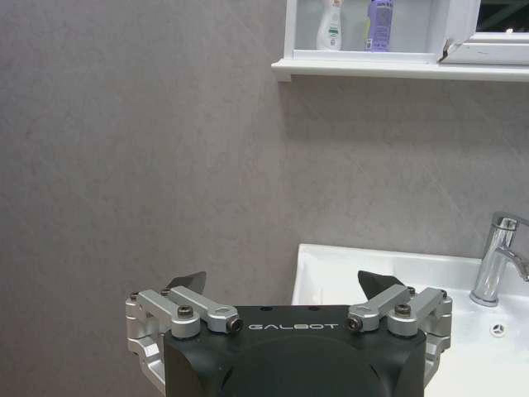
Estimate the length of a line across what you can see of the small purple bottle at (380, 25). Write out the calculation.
Real size: about 4.1 cm
Edges: (368, 25), (391, 26)
Apparent size = sqrt((391 - 368)^2 + (26 - 25)^2) = 23 px
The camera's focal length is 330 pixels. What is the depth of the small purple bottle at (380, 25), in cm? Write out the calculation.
Depth = focal length * real size / apparent size = 330 * 4.1 / 23 = 58.8 cm
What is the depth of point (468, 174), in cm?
69.2
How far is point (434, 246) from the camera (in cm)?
73.3
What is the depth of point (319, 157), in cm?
72.4
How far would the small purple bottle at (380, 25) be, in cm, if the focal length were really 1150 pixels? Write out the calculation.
Depth = focal length * real size / apparent size = 1150 * 4.1 / 23 = 205.0 cm
